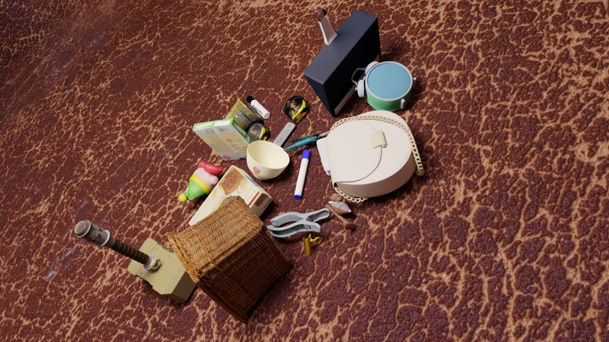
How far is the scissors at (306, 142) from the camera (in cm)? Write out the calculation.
Edges: (284, 148), (328, 133)
True size across the line of sight: about 13.1 cm
Size in pixels = sqrt((328 - 284)^2 + (148 - 133)^2) = 46 px
Focal length: about 440 px
Distance from the camera = focal length * true size / size in pixels = 440 * 13.1 / 46 = 125.3 cm
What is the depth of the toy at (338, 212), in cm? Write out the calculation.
Edges: (329, 197), (356, 226)
True size across the line of sight: about 9.6 cm
Size in pixels = sqrt((356 - 329)^2 + (226 - 197)^2) = 40 px
Distance from the camera = focal length * true size / size in pixels = 440 * 9.6 / 40 = 105.6 cm
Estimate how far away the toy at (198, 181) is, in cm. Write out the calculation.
Edges: (207, 162), (183, 202)
True size across the line of sight: about 13.6 cm
Size in pixels = sqrt((207 - 183)^2 + (202 - 162)^2) = 47 px
Distance from the camera = focal length * true size / size in pixels = 440 * 13.6 / 47 = 127.3 cm
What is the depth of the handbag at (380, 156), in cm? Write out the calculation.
Edges: (330, 170), (415, 141)
True size across the line of sight: about 21.8 cm
Size in pixels = sqrt((415 - 330)^2 + (170 - 141)^2) = 90 px
Distance from the camera = focal length * true size / size in pixels = 440 * 21.8 / 90 = 106.6 cm
